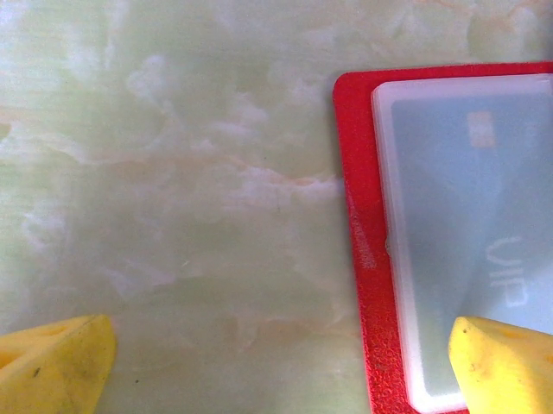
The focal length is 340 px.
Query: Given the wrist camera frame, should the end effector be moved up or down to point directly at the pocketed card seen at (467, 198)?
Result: up
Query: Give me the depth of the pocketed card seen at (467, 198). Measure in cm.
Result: 9.8 centimeters
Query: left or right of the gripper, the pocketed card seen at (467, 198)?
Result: right
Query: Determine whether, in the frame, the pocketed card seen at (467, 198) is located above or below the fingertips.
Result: above
